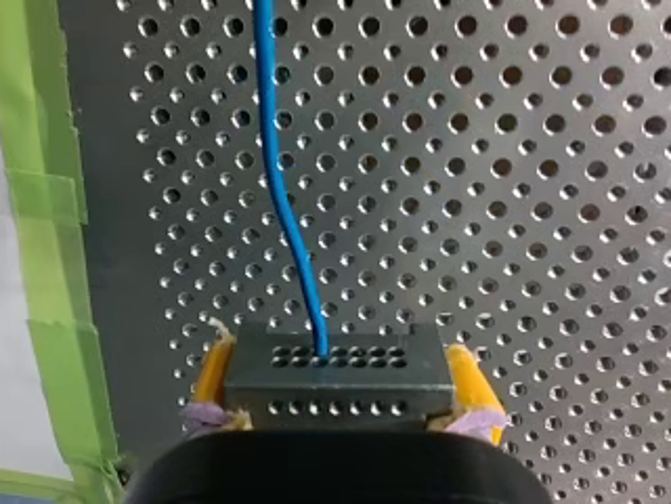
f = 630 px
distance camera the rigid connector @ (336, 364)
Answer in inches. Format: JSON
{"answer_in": 5.0}
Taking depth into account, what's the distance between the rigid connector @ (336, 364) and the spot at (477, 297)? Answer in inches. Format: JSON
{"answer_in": 7.9}
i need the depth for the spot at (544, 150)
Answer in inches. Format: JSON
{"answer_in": 11.1}
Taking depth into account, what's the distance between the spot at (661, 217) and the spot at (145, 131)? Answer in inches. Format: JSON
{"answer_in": 9.6}
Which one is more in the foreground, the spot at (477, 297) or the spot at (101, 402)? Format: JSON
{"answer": "spot at (477, 297)"}
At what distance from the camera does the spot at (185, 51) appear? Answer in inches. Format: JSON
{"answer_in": 11.4}
